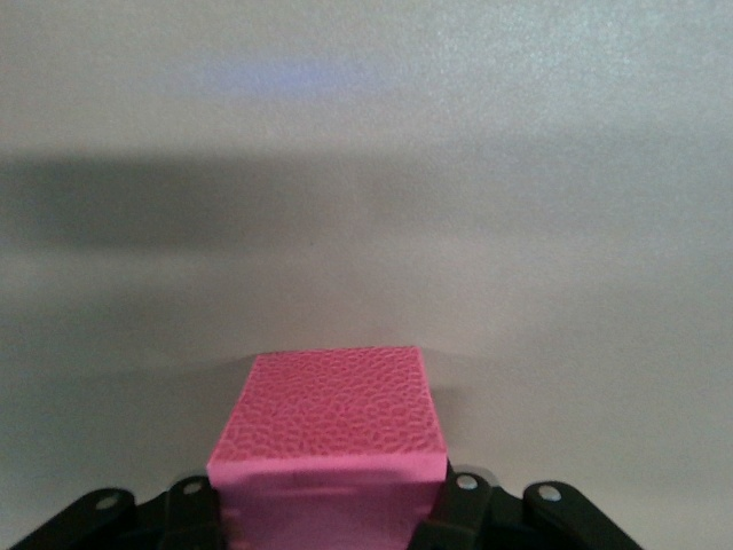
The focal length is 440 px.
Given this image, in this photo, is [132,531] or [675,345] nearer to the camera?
[132,531]

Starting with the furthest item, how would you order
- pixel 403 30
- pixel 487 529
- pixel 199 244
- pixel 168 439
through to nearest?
pixel 168 439, pixel 199 244, pixel 403 30, pixel 487 529

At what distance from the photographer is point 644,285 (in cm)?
15.6

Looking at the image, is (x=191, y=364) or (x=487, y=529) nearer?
(x=487, y=529)

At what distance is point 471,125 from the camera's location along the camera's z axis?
13.8 centimetres

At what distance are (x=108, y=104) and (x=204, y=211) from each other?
4.2 cm

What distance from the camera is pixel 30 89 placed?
0.13 metres

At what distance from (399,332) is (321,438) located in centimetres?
5.5

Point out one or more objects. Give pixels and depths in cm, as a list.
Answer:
- hot pink block (330,427): 12.1 cm

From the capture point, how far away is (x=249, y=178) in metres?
0.14

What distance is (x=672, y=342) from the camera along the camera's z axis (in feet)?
0.54

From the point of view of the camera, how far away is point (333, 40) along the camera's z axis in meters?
0.13

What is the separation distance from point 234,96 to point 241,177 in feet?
0.08

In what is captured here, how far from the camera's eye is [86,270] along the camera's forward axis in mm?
151

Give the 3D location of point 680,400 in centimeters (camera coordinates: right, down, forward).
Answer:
(12.3, 4.9, 17.3)

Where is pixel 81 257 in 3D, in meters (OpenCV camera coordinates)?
(-0.098, -0.007, 0.150)

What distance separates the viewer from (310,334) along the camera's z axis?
0.16 metres

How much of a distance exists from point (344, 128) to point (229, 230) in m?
0.05
